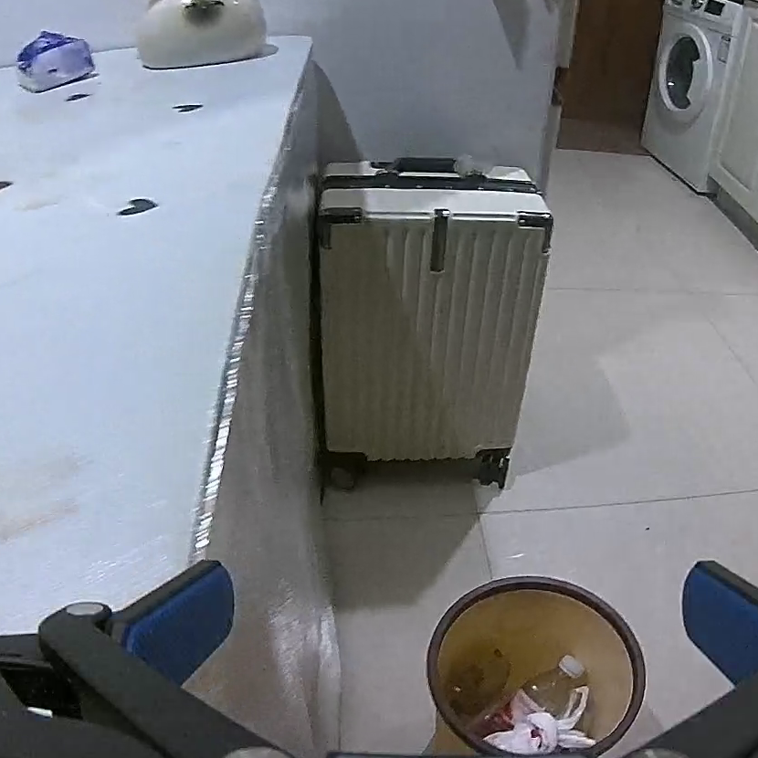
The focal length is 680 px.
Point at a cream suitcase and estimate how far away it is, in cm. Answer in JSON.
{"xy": [428, 310], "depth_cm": 103.3}
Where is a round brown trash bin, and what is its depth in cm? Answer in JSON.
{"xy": [460, 634], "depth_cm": 80.5}
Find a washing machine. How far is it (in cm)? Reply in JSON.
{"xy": [689, 81], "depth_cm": 249.6}
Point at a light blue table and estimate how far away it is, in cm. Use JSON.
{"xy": [4, 291], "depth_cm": 33.0}
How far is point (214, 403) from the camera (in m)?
0.271
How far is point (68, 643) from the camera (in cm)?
8.2
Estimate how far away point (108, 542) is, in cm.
21.0
